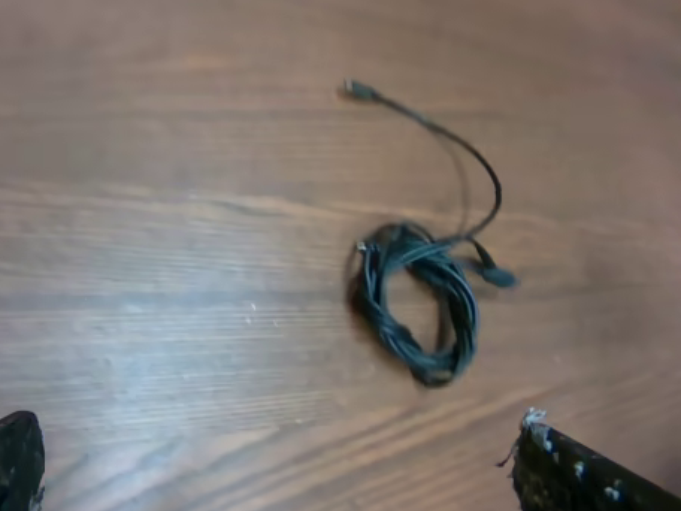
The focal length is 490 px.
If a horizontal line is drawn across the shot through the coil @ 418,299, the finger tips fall below it.
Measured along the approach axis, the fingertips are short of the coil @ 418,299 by 0.270 metres.
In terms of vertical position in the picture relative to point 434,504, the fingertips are further up.
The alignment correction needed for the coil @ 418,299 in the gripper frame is 0.108 metres right and 0.121 metres down.
